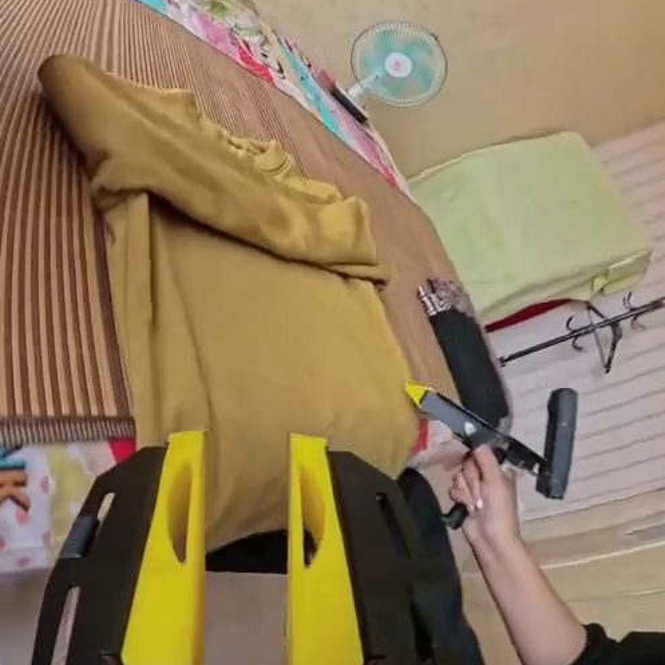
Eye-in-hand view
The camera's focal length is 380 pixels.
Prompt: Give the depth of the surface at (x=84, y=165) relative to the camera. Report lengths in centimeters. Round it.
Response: 27

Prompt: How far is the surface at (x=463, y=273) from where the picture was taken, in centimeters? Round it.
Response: 231

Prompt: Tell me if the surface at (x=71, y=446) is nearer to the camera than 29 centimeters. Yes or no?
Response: Yes

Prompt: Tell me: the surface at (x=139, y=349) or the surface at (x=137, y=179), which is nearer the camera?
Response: surface at (x=139, y=349)

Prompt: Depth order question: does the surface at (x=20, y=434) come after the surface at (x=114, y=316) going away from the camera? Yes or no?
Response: No

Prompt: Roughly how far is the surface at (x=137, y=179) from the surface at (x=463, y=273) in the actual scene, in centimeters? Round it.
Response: 226

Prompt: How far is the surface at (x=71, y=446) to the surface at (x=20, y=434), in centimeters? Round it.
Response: 3

